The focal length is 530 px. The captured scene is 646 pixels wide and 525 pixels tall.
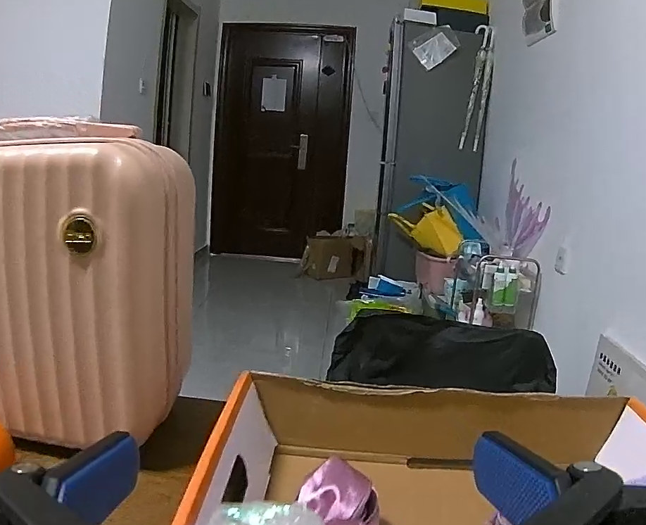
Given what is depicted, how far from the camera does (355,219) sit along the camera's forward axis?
15.341 ft

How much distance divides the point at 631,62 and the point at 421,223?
1.455m

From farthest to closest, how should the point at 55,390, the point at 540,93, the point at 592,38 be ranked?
the point at 540,93 → the point at 592,38 → the point at 55,390

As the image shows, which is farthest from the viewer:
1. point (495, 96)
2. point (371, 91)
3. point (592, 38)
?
point (371, 91)

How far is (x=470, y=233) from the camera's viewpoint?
2352mm

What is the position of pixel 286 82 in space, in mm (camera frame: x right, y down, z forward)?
(-309, -1582, 4440)

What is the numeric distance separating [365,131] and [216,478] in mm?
4456

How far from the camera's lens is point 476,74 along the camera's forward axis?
2708 millimetres

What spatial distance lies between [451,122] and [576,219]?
134.8 centimetres

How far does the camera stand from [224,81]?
14.590ft

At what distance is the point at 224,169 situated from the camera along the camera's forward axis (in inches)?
181.23

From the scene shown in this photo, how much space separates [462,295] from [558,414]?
1.773 meters

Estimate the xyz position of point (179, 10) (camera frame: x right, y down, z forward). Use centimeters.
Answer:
(-102.3, -184.9, 342.8)

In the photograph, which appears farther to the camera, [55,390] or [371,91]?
[371,91]

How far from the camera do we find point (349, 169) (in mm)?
4596

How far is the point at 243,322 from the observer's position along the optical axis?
9.960 feet

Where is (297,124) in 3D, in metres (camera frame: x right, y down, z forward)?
(-0.220, -1.215, 4.517)

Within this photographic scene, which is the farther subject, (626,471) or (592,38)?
(592,38)

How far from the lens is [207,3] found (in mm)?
3933

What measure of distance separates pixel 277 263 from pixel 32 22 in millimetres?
2874

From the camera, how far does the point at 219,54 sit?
4387 mm

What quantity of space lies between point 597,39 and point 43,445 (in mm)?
1751

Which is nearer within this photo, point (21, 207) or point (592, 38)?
point (21, 207)
